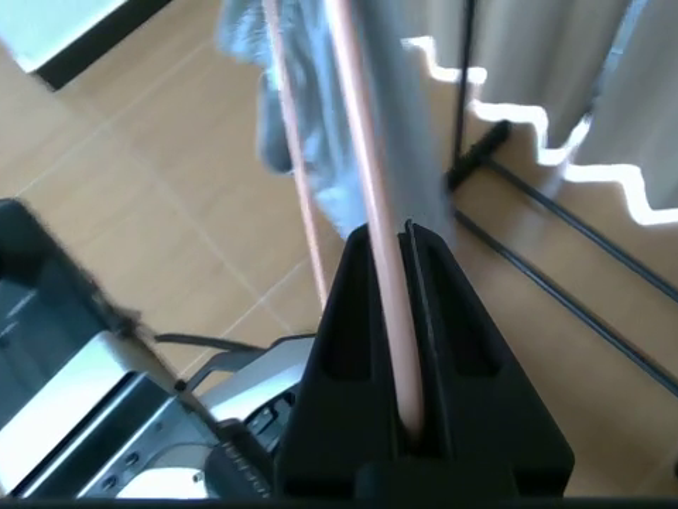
**Question:** What distance is the spot at column 225, row 376 from the camera at?
**Answer:** Around 89 centimetres.

**Question:** Between the spot at column 91, row 136 and the spot at column 630, row 488, how far is it?
**Answer:** Around 158 centimetres.

**Question:** From this vantage point, how far off is the spot at column 91, row 136?
**Answer:** Around 137 centimetres.

**Question:** Which has the larger distance to the camera, the spot at column 630, row 488 or the spot at column 44, row 135?
**Answer:** The spot at column 44, row 135.

**Question:** Between the spot at column 44, row 135 and the spot at column 27, row 110, how far is it?
**Answer:** Around 13 centimetres.

**Question:** For this image, is the spot at column 212, row 140 less than 50 centimetres away from the camera? (Y/N)
**Answer:** N.

**Question:** Check whether the distance from the camera to the spot at column 480, row 95 is below 170 centimetres. (Y/N)
**Answer:** Y.

**Question:** The spot at column 27, row 110: more than 350 centimetres from the lens or not? (Y/N)
**Answer:** N.

